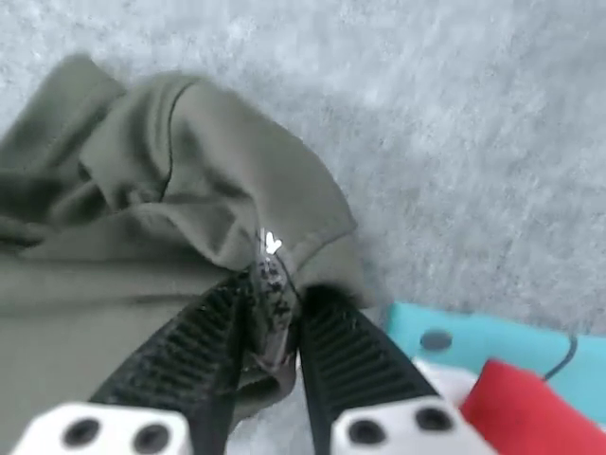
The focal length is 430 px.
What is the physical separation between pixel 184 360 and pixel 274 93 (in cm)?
9.6

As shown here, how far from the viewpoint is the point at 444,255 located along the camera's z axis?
0.159 m

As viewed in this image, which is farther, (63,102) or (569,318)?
(569,318)

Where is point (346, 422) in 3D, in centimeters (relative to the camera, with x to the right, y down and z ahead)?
(0.8, 3.4, 7.5)

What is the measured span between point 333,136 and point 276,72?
30 millimetres

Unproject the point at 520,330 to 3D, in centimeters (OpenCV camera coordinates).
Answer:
(8.0, 3.8, 15.5)

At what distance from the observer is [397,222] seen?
15.7 centimetres

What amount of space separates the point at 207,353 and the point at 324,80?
101 mm

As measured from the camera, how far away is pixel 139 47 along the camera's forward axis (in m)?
0.145

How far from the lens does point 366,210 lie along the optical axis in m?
0.156

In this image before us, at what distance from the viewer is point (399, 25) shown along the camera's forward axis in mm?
152

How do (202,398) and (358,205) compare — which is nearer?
(202,398)

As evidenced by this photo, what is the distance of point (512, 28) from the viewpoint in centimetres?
15.5

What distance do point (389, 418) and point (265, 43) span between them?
0.405 ft

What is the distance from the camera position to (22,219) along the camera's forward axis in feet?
0.463

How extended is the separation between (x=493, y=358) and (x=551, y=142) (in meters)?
0.081

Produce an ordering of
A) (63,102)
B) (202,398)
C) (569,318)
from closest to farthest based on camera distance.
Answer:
(202,398)
(63,102)
(569,318)

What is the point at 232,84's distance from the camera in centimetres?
14.9

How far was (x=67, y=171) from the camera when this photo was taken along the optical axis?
14.3 centimetres

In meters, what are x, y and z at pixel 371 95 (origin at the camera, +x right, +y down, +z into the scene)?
(0.026, -0.045, 0.153)

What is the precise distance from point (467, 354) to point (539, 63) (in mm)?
107

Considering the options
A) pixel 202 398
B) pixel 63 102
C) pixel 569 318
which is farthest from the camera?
pixel 569 318
